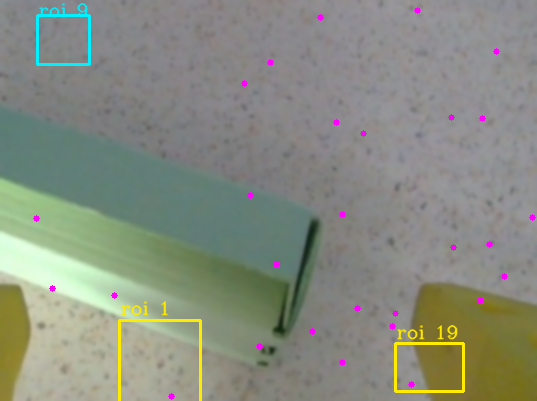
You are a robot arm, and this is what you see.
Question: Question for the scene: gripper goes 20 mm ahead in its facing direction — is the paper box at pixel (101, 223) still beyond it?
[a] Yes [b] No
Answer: a

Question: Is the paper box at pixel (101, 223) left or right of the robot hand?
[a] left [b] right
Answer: a

